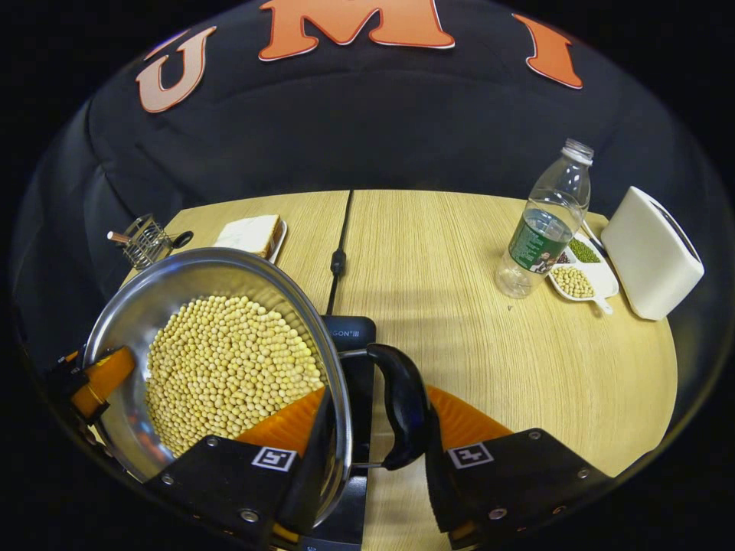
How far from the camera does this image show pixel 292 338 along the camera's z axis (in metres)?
0.17

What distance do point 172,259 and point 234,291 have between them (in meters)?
0.07

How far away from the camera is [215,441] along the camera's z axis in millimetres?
57

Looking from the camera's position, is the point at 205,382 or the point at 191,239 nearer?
the point at 205,382

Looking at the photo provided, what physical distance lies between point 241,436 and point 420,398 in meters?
0.08

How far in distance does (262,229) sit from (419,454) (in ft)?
0.98

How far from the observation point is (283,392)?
150 millimetres

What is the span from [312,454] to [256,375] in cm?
11.4

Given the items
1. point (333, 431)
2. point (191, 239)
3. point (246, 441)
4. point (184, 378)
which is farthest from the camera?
point (191, 239)

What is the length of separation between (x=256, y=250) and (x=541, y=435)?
294 millimetres

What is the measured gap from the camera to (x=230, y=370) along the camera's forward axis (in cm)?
16.1

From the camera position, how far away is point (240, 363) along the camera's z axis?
0.17 metres

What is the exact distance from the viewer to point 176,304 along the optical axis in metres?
0.19

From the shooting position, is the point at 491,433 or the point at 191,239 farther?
the point at 191,239

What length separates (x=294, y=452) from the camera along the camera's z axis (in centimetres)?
6.1

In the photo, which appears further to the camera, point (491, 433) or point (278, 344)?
point (278, 344)

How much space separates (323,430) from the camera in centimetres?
8.5

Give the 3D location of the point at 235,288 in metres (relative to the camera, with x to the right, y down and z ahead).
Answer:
(-0.117, 0.012, 0.194)

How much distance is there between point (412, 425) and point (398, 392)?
0.02m

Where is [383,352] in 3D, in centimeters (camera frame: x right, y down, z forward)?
(0.9, 4.7, 12.5)

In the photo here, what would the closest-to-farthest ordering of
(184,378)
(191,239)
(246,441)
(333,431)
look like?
1. (246,441)
2. (333,431)
3. (184,378)
4. (191,239)

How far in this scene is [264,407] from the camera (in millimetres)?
144

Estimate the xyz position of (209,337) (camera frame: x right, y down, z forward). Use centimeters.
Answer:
(-14.2, 6.1, 18.0)
